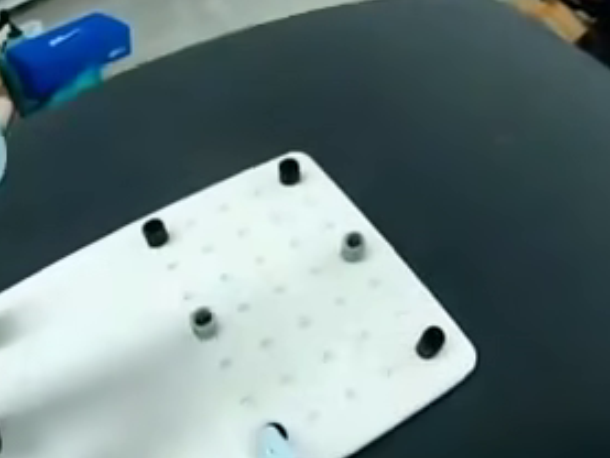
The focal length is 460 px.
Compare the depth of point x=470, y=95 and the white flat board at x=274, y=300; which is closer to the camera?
the white flat board at x=274, y=300
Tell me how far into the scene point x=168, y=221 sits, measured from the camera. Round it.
around 24 cm
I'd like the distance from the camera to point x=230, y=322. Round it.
around 20 cm
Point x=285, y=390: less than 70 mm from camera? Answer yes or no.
no
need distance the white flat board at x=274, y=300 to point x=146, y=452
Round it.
around 9 cm
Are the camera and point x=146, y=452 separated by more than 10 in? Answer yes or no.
no
